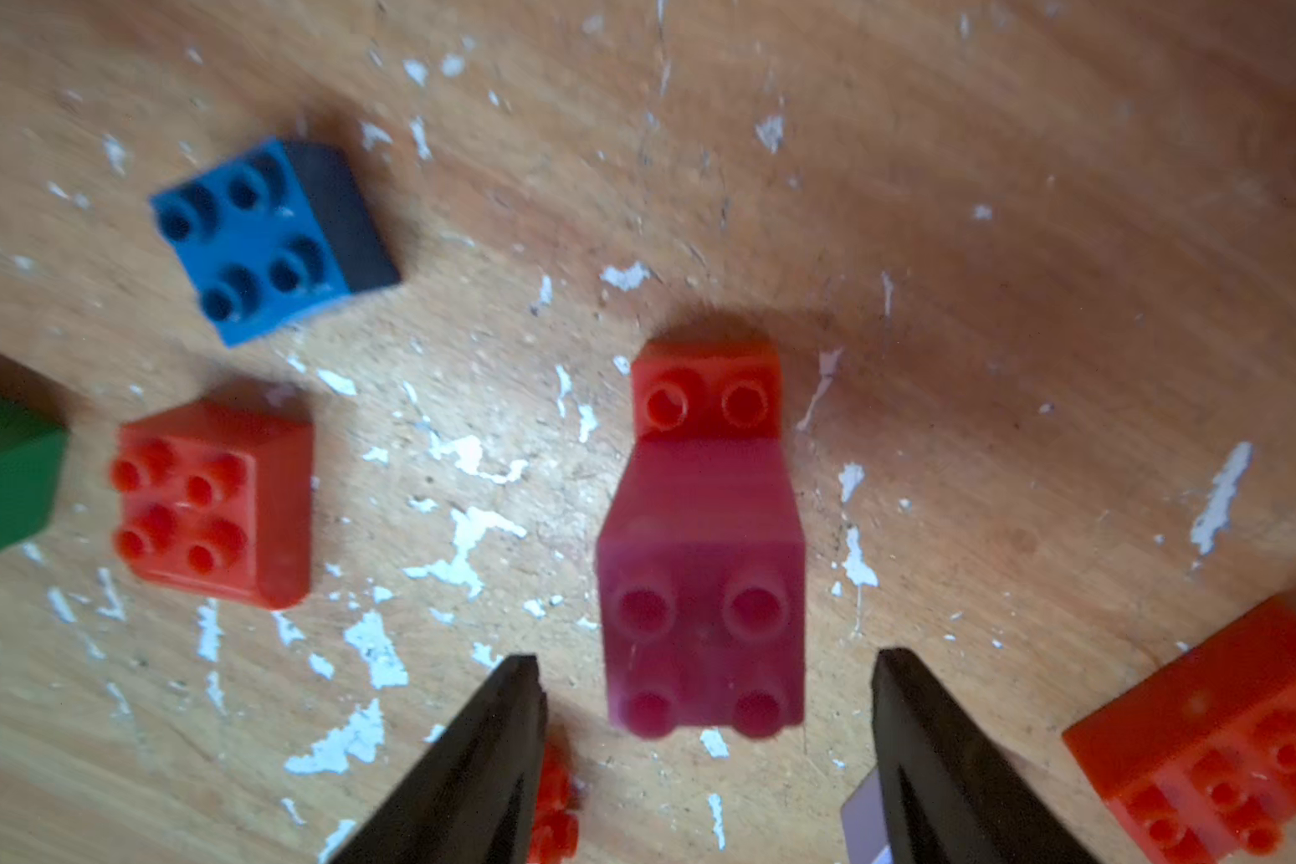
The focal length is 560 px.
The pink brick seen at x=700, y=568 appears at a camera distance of 3 inches.
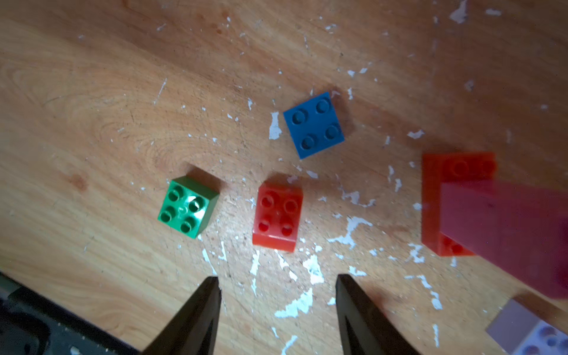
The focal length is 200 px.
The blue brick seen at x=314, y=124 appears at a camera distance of 5 inches.
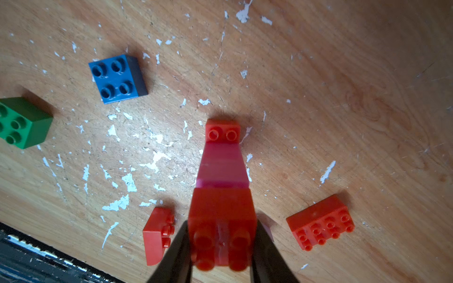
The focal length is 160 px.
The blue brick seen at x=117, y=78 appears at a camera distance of 5 inches.
